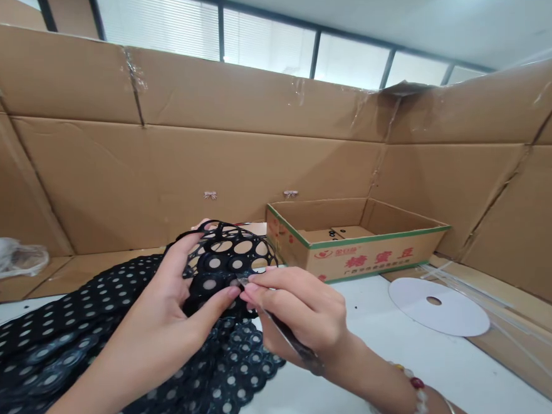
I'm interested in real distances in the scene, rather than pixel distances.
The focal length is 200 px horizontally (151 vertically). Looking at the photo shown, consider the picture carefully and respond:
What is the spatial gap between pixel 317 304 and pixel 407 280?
0.512 m

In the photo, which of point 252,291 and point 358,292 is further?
point 358,292

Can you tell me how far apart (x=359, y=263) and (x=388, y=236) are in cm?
10.7

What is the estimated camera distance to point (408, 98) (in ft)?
1.933

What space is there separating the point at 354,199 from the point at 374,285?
1.285 feet

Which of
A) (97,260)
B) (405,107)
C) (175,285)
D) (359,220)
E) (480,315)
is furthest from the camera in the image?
(359,220)

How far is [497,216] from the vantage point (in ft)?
1.448

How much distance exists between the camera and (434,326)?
1.250 ft

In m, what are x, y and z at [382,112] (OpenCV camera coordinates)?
(0.322, -0.378, 0.611)

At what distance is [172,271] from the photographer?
0.486ft

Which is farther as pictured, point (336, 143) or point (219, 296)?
point (336, 143)

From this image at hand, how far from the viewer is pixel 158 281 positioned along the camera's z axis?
14.3cm

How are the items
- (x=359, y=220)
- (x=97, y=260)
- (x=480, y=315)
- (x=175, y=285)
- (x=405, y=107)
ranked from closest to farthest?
(x=175, y=285) → (x=480, y=315) → (x=97, y=260) → (x=405, y=107) → (x=359, y=220)

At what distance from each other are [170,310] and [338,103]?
2.213 ft

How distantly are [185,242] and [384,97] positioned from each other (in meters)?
0.733

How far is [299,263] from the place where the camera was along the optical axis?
1.499ft

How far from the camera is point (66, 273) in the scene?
1.597ft

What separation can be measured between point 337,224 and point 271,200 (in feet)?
0.983

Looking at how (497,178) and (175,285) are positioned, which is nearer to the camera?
(175,285)

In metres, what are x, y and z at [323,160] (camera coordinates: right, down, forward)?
(0.152, -0.194, 0.636)

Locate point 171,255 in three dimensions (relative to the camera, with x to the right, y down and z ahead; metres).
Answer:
(-0.081, 0.050, 0.156)

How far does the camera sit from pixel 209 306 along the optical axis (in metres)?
0.155

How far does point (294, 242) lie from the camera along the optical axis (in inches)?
18.21
